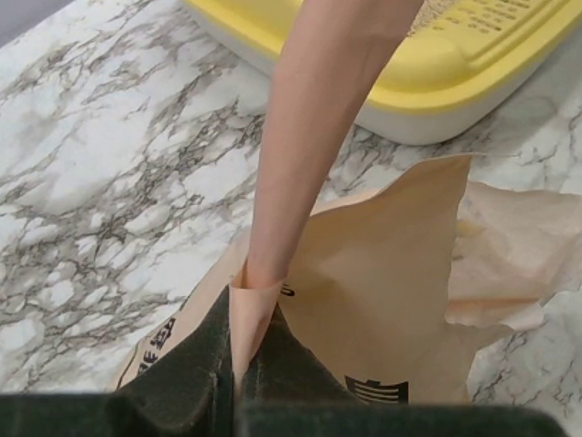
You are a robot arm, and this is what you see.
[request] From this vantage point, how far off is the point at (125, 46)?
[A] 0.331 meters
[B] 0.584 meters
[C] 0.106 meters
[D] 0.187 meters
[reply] B
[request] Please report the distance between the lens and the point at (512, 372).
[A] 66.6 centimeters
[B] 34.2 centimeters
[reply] B
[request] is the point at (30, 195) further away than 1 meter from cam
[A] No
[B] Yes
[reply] A
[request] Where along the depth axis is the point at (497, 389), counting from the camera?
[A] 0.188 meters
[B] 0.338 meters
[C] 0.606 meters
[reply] B
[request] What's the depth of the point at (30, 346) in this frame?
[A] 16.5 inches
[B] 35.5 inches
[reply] A
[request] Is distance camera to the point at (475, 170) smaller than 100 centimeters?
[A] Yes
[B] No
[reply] A
